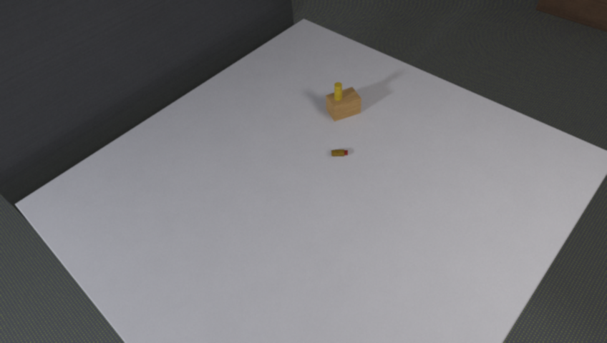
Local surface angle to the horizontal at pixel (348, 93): 0°
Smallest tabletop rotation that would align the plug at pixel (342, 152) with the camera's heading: 85°
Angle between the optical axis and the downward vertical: 40°
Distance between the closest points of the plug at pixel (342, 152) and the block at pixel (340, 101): 10.0 centimetres
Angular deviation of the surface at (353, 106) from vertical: 0°
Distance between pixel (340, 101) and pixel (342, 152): 13.6 centimetres
